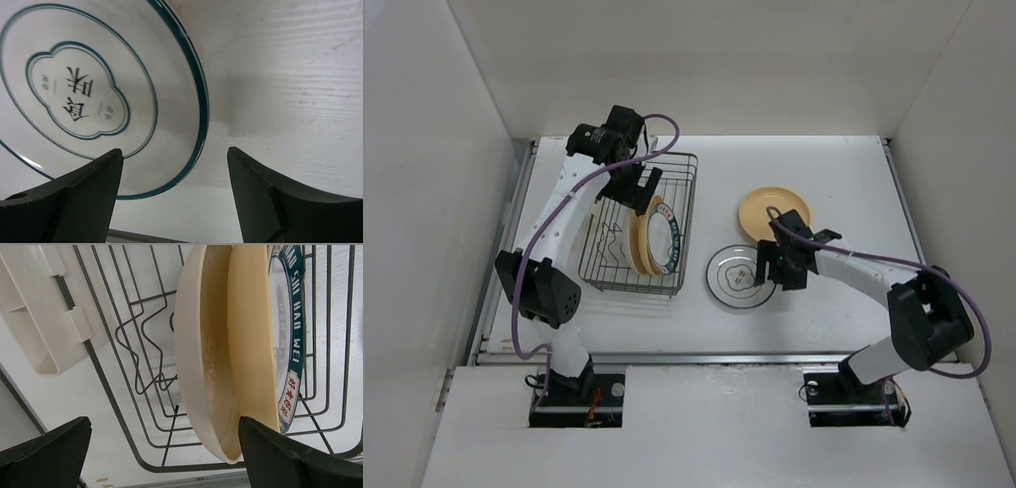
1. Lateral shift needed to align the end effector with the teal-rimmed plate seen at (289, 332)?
Right: 14.0 centimeters
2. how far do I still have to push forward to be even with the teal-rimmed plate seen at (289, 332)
Roughly 15.0 centimeters
